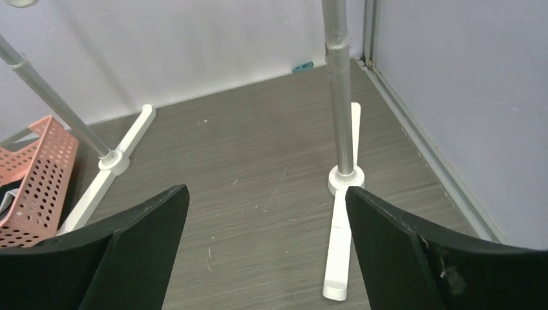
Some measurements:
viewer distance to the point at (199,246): 17.8 in.
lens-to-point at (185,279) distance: 16.5 in.
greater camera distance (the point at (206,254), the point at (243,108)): The point at (243,108).
